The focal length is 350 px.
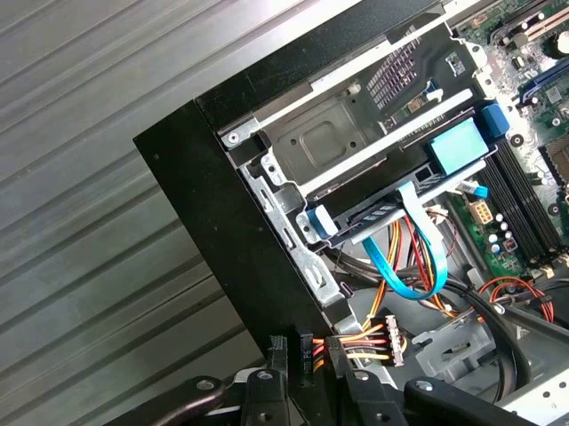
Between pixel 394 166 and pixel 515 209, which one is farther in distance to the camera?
pixel 515 209

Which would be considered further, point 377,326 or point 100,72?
point 100,72

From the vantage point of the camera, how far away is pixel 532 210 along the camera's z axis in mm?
324

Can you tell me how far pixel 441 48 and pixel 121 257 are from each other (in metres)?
0.32

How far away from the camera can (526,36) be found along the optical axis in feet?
1.02

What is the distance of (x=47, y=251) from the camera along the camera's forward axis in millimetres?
343

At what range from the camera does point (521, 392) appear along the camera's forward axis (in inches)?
7.36

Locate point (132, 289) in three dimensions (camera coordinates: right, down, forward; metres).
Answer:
(-0.150, 0.071, 0.345)

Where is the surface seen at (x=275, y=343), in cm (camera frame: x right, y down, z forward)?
(-0.4, 5.3, 14.9)

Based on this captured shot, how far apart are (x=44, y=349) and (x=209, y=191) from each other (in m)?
0.31

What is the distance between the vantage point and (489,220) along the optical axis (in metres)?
0.32

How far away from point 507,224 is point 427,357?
143 millimetres

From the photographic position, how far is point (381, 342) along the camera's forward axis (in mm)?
174

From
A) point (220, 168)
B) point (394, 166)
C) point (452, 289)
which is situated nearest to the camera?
point (220, 168)

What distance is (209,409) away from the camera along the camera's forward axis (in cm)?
9.5

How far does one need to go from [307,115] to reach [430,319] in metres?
0.23

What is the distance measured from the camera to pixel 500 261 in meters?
0.33

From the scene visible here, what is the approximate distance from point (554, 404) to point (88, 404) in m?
0.39

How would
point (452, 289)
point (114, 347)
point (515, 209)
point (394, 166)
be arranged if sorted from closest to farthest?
1. point (394, 166)
2. point (452, 289)
3. point (515, 209)
4. point (114, 347)

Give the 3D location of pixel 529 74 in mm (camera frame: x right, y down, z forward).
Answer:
(229, -135, 325)

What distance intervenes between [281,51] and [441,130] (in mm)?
94

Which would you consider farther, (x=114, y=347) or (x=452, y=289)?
(x=114, y=347)

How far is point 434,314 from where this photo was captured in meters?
0.34
